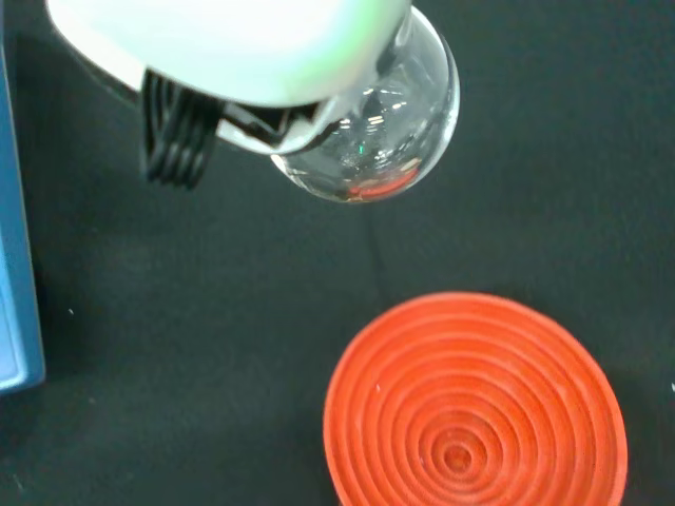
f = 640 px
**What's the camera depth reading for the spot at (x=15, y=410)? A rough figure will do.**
0.27 m

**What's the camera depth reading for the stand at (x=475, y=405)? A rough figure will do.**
0.26 m

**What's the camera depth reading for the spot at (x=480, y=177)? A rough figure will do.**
0.32 m

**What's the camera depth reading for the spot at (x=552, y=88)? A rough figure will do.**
0.35 m

